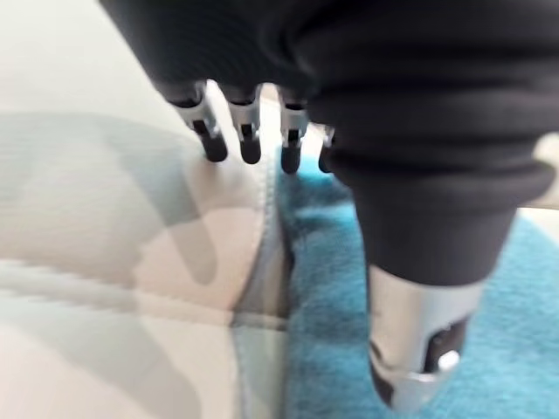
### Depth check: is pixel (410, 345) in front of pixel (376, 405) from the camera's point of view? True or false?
True.

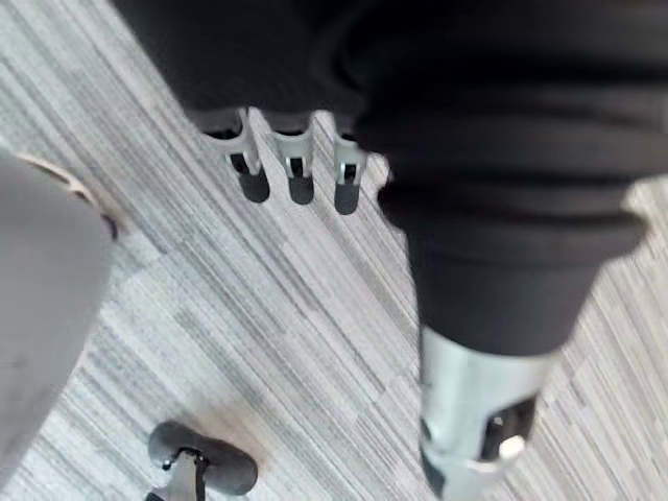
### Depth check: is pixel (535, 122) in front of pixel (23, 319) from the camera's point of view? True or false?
True.

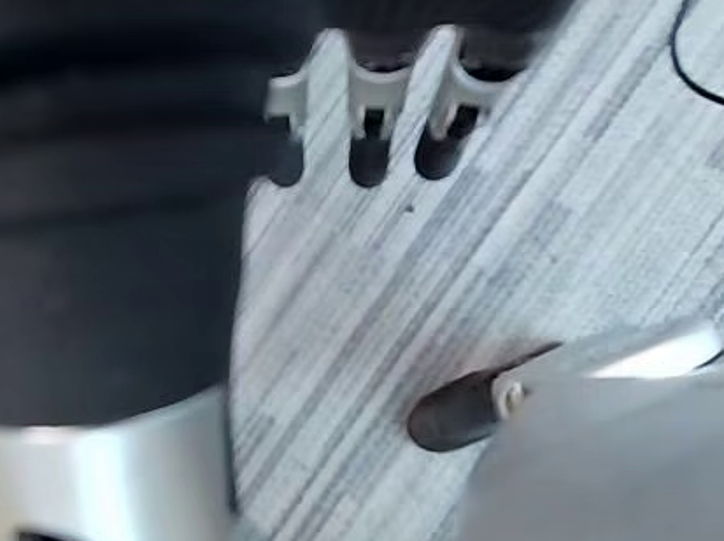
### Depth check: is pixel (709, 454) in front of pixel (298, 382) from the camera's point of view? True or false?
True.

